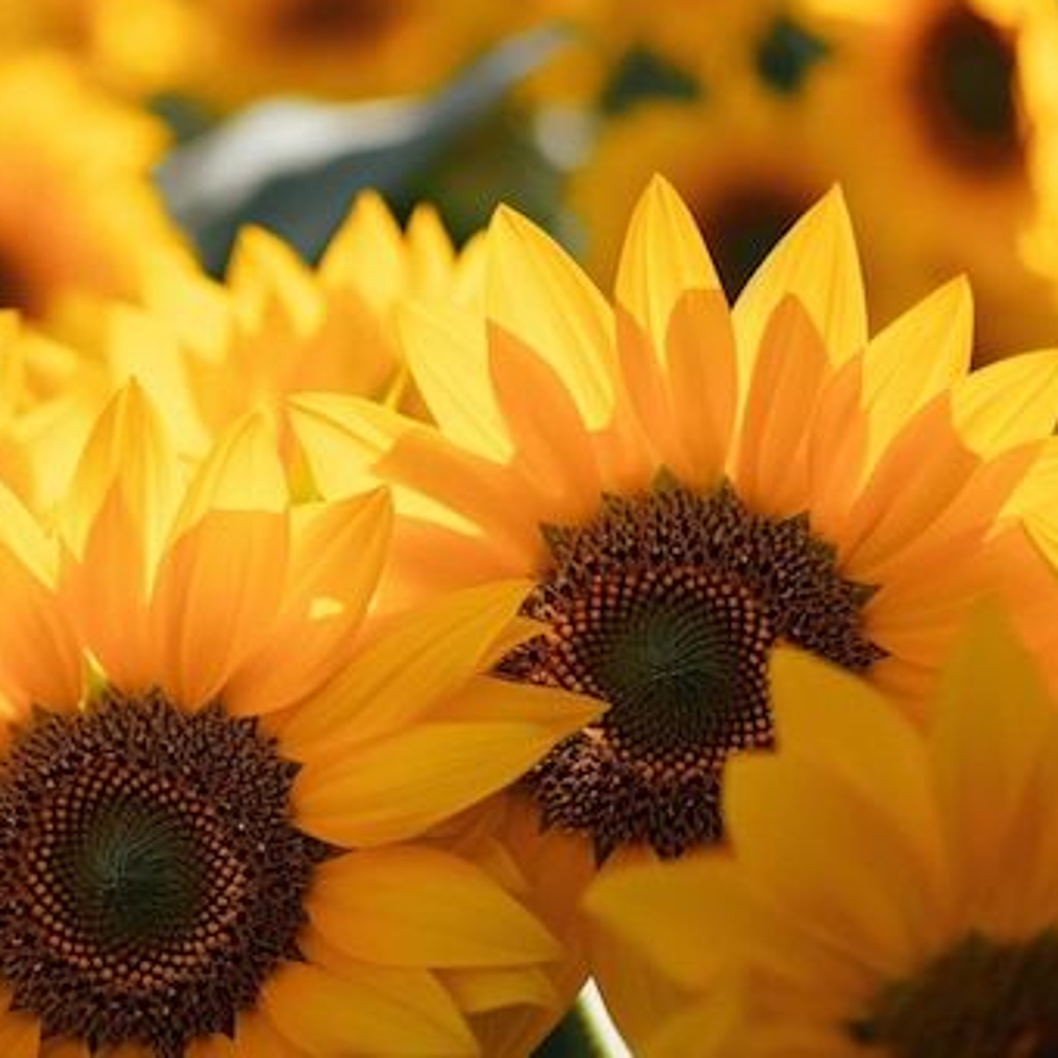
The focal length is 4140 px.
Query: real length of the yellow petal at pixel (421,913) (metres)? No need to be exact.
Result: 0.05 m
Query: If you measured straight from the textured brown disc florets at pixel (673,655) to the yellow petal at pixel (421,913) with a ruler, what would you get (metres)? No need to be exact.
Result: 0.09 m
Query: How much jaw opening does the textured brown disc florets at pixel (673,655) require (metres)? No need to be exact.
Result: 0.08 m
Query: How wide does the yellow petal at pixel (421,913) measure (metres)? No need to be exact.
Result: 0.02 m
